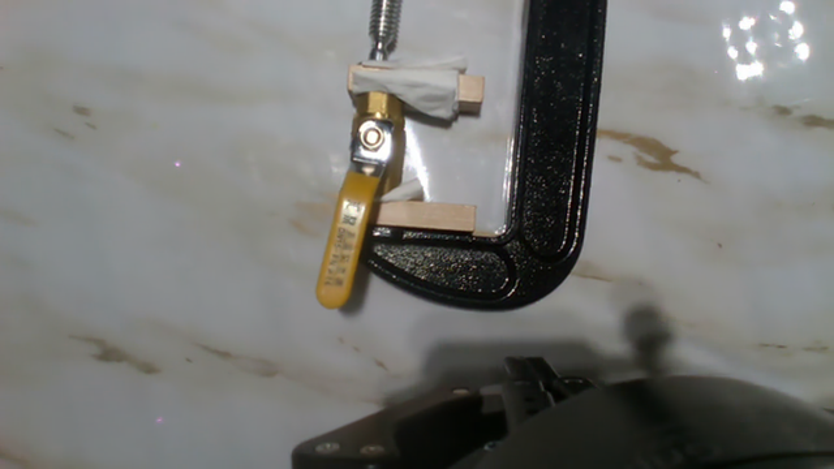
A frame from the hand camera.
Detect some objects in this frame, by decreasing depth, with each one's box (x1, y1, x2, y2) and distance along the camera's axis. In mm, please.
small wooden block: [348, 65, 485, 113], 325 mm
small wooden block: [375, 202, 476, 233], 325 mm

